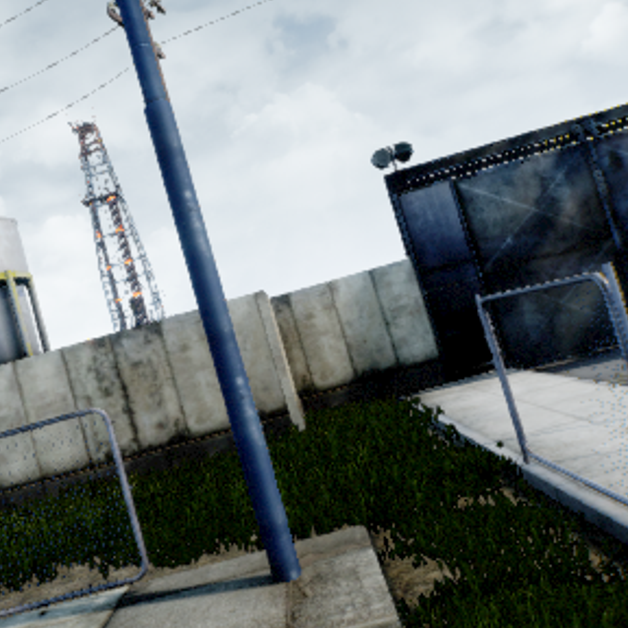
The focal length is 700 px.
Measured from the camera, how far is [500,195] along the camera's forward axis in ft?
66.2

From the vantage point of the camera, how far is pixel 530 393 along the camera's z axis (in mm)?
14464

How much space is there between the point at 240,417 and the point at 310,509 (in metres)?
2.70

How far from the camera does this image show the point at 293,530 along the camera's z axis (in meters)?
8.80

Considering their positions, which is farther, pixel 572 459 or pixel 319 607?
pixel 572 459

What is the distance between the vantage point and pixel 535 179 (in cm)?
2022

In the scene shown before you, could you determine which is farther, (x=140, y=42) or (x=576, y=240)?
(x=576, y=240)

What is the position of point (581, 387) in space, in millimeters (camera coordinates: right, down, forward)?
(4920, 1373, 13718)

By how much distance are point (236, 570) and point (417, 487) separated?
108 inches

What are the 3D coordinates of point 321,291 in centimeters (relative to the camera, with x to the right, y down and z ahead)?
(12, -64, 1986)

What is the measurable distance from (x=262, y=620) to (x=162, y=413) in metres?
10.7

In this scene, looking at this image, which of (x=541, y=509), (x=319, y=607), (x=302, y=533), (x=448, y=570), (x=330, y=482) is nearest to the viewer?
(x=319, y=607)

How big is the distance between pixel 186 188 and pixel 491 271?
47.3ft

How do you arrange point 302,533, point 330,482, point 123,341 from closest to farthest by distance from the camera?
point 302,533 < point 330,482 < point 123,341

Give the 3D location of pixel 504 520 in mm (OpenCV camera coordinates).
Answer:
(1906, 2110, 7414)

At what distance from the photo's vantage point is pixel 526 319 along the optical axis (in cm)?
2007

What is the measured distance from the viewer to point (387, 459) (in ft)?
37.6

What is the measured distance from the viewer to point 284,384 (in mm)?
16409

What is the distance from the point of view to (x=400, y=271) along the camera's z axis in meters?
19.9

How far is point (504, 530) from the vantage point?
6.98m

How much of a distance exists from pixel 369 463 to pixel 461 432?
89.1 inches

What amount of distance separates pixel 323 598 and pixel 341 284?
1396cm

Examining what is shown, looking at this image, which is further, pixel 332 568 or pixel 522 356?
pixel 522 356
